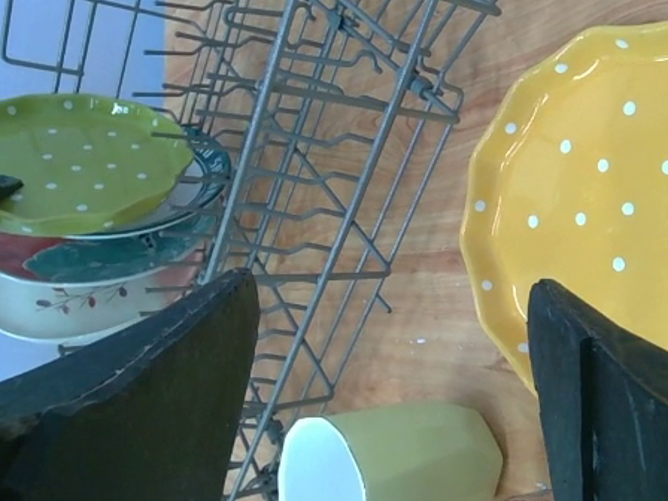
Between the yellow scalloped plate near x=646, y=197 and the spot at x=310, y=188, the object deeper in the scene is the spot at x=310, y=188.
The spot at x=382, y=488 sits 31.6 cm from the camera.
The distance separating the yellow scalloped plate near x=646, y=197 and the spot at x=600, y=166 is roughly 3.1 cm.
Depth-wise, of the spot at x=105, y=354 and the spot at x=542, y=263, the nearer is the spot at x=105, y=354.
